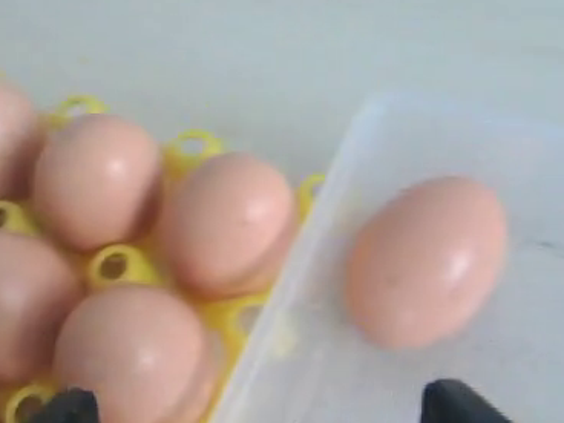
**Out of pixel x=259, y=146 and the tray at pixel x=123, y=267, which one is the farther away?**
pixel x=259, y=146

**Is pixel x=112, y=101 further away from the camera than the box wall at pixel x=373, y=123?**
Yes

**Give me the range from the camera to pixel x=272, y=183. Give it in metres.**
0.22

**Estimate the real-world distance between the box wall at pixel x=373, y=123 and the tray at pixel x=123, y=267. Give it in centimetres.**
10

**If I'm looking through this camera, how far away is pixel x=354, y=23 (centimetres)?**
33

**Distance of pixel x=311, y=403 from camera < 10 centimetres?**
No

